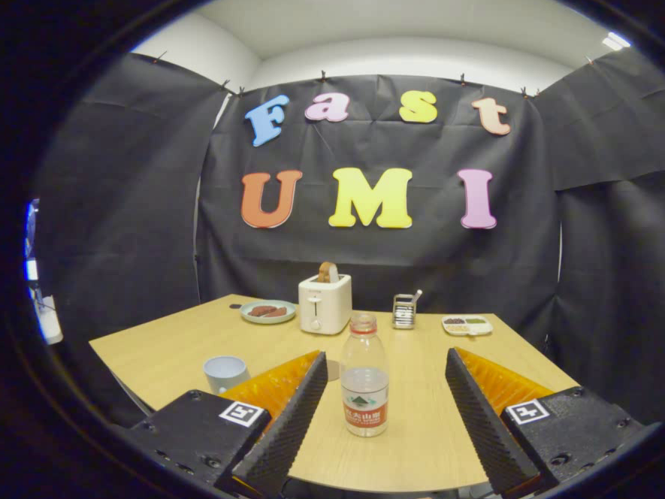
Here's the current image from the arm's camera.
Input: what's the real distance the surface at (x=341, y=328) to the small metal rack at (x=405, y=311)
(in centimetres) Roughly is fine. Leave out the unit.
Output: 21
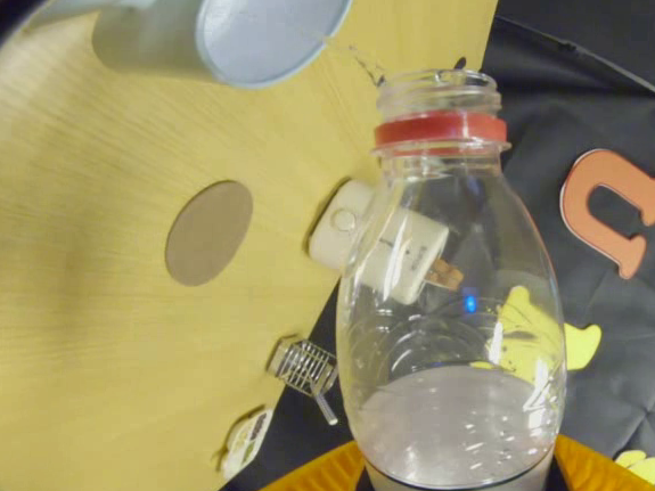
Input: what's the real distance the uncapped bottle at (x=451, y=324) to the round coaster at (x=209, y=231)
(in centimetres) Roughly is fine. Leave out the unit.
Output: 28
